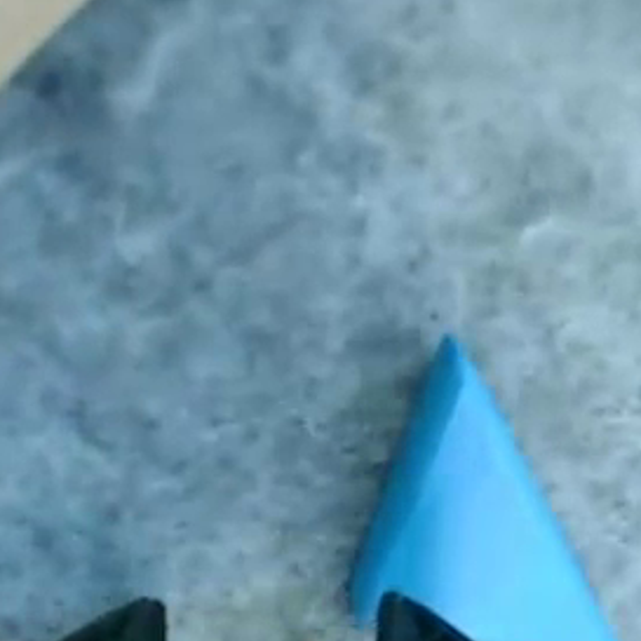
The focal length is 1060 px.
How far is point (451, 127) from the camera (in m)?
0.089
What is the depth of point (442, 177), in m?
0.090
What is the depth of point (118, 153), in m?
0.086
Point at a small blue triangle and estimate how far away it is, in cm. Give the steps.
Position in the image: (466, 541)
Edges: (351, 597), (543, 498)
Size in the image = √((543 − 351)² + (597 − 498)²) = 216 px
Physical size ≈ 2.0 cm
Distance = focal length × physical size ÷ size in the image = 1060 × 2.0 ÷ 216 = 9.8 cm
